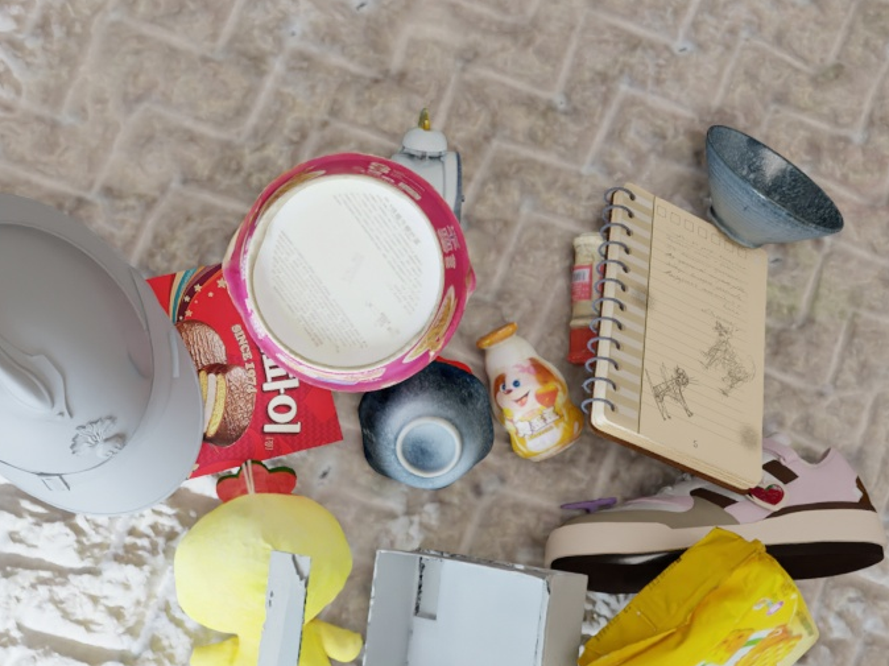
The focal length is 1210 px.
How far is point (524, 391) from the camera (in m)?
0.936
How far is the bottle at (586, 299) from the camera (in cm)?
99.2
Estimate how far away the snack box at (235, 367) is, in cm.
92.8
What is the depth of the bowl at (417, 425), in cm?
93.3
